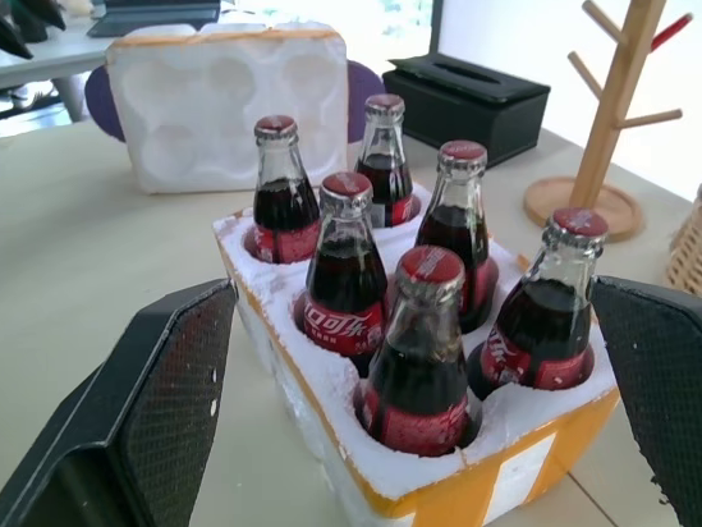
delta depth the spot at 412,353 vs the spot at 165,337 (millimetres)? 146 millimetres
Please report the distance between the lens and the spot at 160,361. (in millimetres) 67 millimetres
What distance is the spot at 573,513 from the camera at (millimetres)? 307 millimetres
